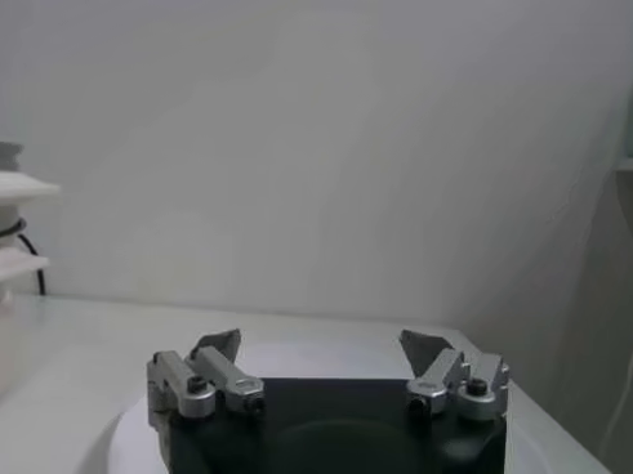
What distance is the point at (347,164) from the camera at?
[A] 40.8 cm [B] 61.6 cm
B
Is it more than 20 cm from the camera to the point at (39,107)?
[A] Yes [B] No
A
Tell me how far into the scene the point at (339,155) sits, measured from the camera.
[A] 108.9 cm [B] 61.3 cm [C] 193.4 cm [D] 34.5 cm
B
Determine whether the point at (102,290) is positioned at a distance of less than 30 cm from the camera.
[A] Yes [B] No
B
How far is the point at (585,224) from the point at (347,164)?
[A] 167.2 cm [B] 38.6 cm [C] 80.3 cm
B
